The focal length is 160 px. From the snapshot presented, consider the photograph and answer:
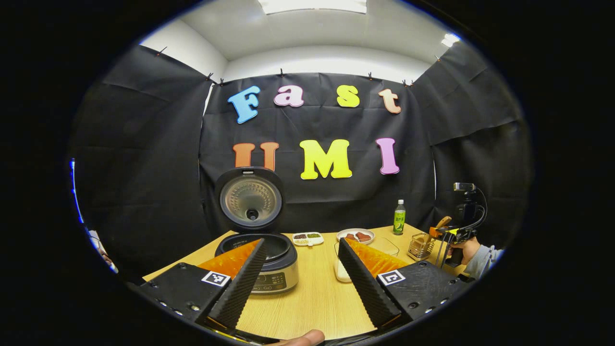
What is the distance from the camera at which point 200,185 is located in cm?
89.4

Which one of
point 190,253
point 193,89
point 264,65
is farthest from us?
point 264,65

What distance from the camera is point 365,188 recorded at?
3.222 ft

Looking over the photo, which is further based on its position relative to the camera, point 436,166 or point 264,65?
point 264,65

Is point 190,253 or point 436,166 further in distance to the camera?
point 436,166

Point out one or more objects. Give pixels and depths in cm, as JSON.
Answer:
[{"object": "rice cooker", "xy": [266, 270], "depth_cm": 26.1}, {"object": "chopstick holder", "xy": [419, 246], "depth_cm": 36.5}]

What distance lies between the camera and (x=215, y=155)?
0.930 metres

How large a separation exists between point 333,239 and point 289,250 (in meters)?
0.431

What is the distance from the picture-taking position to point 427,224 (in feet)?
2.944

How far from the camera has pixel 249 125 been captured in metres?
0.985

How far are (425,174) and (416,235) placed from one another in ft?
2.489

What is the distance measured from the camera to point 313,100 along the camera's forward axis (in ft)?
3.322

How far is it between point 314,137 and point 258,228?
778 mm

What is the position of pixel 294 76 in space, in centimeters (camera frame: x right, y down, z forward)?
(-10.3, -92.3, 101.1)

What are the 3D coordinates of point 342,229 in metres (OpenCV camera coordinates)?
(0.241, 0.428, 0.974)

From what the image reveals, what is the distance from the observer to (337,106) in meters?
1.021

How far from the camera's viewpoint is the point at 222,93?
0.970m

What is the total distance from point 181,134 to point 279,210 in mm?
922
